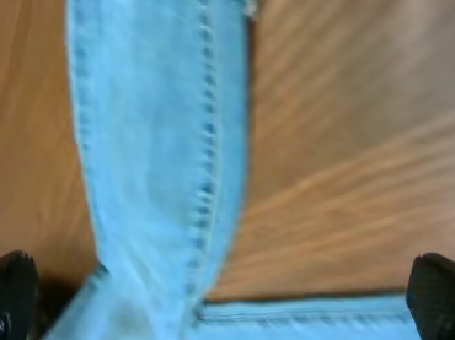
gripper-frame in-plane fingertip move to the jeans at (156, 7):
3.8 cm to the left, 4.0 cm up
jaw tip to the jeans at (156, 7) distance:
16.6 cm
